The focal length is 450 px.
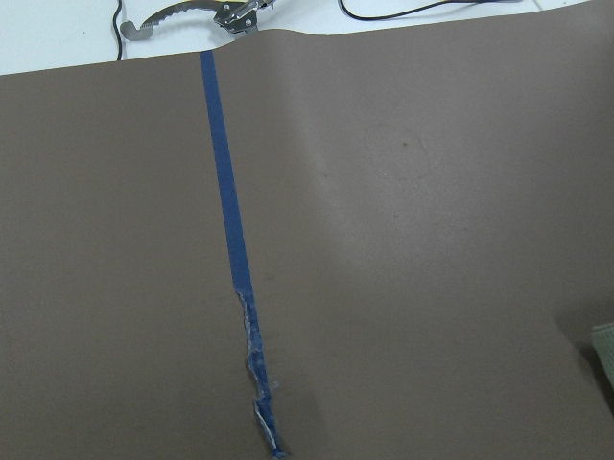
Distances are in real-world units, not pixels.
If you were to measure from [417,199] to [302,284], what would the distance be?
0.299 ft

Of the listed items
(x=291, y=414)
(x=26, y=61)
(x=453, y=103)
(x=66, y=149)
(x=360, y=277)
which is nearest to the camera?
(x=291, y=414)

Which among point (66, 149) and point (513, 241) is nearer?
point (513, 241)

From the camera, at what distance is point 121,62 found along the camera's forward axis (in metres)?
0.328

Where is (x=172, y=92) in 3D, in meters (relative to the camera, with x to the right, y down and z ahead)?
(-0.096, -0.099, 0.315)

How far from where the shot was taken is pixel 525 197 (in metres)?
0.279

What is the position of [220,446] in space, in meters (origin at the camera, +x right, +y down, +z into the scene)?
(-0.041, 0.099, 0.207)

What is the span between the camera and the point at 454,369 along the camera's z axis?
0.227m

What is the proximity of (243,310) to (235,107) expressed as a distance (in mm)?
147

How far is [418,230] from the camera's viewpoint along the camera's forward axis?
266 millimetres

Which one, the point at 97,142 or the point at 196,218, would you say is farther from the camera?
the point at 97,142

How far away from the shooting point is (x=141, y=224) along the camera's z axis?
0.863 ft

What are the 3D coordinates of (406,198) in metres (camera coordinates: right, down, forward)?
(0.061, -0.021, 0.277)

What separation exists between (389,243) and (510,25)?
23.5 cm

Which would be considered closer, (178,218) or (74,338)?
(74,338)

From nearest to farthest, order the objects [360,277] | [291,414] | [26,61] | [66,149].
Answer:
[291,414] → [360,277] → [66,149] → [26,61]

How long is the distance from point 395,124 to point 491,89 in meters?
0.082

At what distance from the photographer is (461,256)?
0.847ft

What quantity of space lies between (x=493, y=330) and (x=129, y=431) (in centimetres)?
18.9

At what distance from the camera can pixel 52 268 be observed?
0.248 m

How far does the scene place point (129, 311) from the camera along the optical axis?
237 mm

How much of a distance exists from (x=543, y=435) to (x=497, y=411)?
23mm

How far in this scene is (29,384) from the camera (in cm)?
21.8
